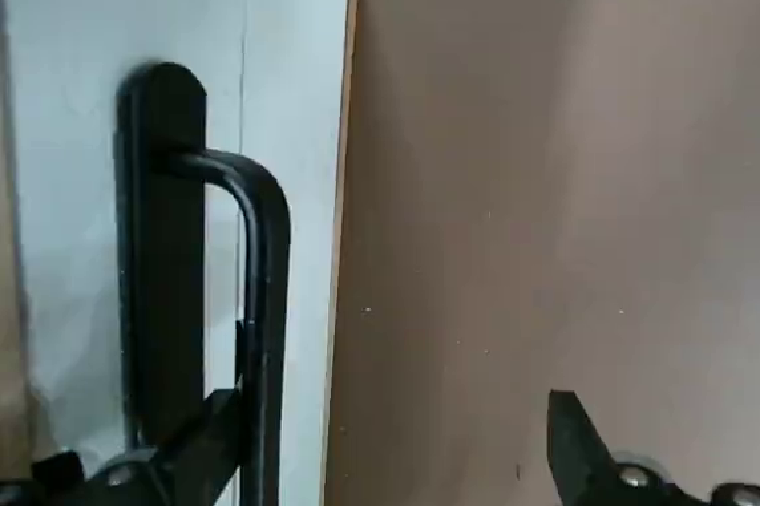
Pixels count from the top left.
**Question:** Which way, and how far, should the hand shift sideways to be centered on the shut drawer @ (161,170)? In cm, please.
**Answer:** My estimate is 6 cm left.

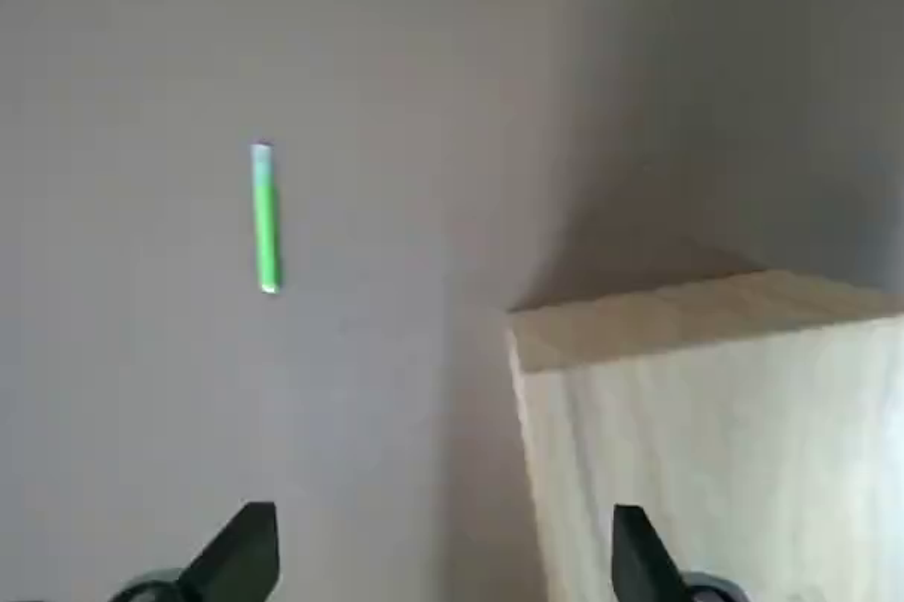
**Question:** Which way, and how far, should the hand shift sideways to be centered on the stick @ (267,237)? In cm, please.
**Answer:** My estimate is 19 cm left.

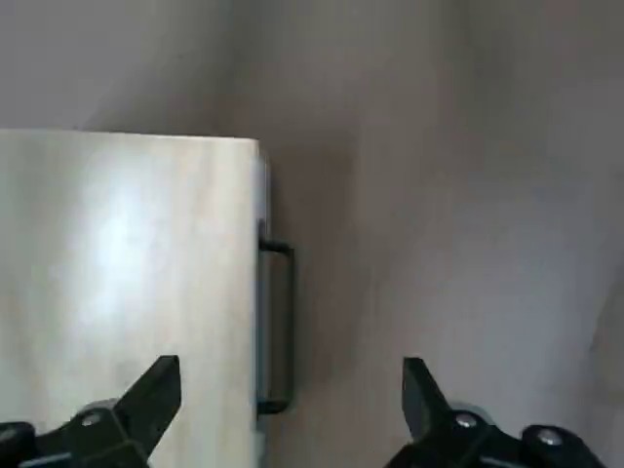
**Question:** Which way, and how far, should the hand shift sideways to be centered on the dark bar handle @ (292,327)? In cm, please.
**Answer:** My estimate is 3 cm left.

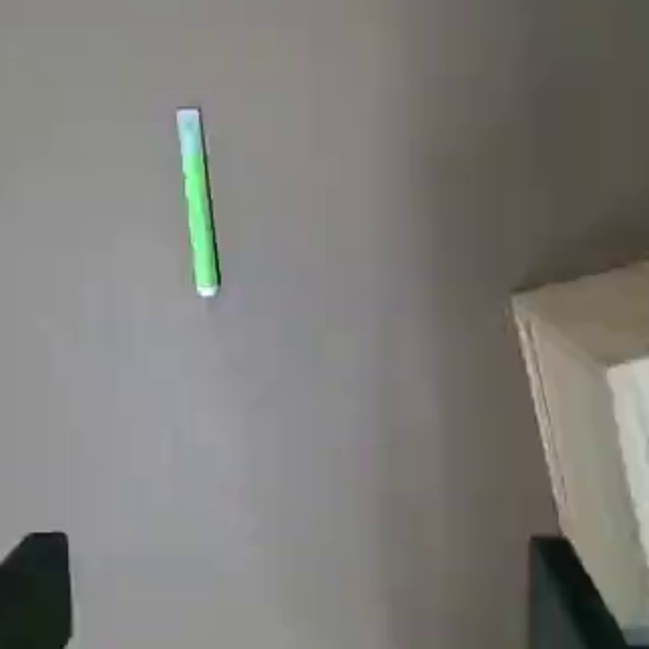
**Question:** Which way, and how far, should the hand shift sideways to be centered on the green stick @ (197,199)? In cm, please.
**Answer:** My estimate is 10 cm left.

